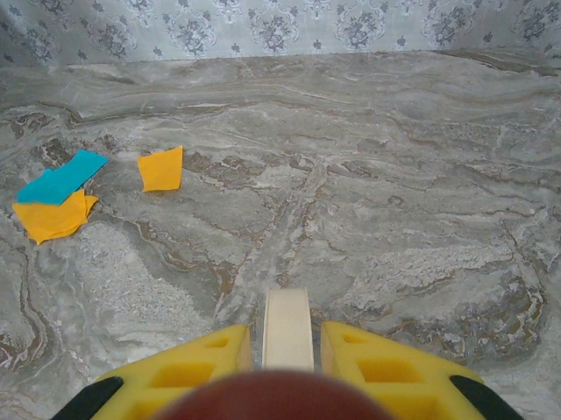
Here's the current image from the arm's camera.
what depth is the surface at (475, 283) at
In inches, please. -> 11.0 inches
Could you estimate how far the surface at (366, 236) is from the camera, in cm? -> 31.3 centimeters
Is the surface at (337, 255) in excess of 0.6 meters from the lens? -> no
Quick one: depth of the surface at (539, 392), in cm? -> 23.2 centimeters
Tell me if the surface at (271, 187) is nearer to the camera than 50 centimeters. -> yes
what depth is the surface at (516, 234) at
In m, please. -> 0.303 meters
